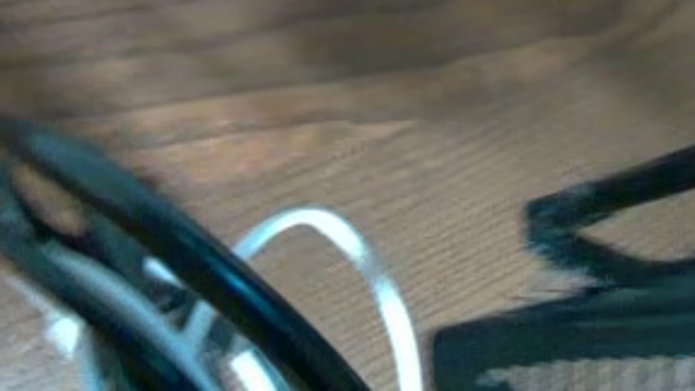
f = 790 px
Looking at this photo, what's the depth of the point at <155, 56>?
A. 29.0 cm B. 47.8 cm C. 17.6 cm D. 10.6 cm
A. 29.0 cm
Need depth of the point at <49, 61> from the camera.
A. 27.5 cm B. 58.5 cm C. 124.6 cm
A. 27.5 cm
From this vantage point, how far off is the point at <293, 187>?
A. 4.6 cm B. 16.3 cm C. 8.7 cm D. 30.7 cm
D. 30.7 cm
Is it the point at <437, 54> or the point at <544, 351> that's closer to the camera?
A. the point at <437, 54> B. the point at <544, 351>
B. the point at <544, 351>
